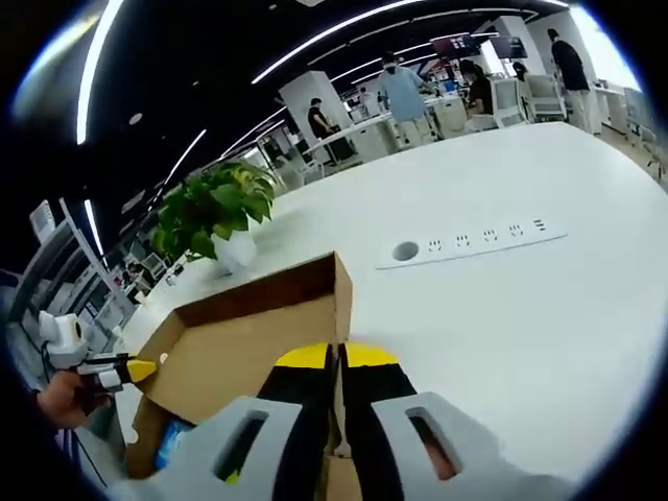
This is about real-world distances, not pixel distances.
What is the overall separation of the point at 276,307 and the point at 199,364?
12.1 centimetres

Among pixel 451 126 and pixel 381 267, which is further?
pixel 451 126

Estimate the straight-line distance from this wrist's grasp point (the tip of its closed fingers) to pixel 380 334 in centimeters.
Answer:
11.3

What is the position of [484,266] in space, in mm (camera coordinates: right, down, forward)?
(180, 24, 219)

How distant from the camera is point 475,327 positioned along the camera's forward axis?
0.173 meters

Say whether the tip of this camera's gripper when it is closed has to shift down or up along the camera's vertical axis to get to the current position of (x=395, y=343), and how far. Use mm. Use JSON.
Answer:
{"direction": "down", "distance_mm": 46}

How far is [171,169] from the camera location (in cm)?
433.4

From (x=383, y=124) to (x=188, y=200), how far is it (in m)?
2.994

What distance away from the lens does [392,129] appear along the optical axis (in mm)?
2859

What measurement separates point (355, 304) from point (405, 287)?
0.224 feet

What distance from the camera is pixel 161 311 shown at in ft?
2.173

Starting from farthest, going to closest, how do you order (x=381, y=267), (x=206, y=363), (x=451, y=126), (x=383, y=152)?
(x=383, y=152) > (x=451, y=126) > (x=381, y=267) > (x=206, y=363)

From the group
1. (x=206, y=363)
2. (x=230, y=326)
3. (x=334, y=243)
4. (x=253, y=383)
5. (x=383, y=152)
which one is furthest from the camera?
(x=383, y=152)

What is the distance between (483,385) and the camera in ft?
0.410

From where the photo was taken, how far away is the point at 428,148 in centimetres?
64.4

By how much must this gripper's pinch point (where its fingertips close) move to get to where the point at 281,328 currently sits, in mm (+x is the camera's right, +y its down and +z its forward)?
(-63, 23, 70)

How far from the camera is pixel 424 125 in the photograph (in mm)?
2083

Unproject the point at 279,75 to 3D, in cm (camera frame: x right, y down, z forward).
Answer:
(-124.0, -380.3, 368.9)

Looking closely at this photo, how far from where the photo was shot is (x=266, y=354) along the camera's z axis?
17.3 cm

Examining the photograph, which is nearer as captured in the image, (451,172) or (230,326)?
(230,326)

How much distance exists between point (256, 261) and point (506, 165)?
65.5 centimetres

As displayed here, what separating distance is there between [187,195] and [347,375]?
1.610ft

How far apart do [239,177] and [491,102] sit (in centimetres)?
215.2

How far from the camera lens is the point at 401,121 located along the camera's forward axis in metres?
2.107

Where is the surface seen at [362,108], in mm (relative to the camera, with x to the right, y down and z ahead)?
(644, -3227, 4370)

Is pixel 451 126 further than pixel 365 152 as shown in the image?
No

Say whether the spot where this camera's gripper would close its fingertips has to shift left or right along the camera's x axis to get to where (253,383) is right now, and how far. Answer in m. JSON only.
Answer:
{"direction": "left", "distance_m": 0.079}
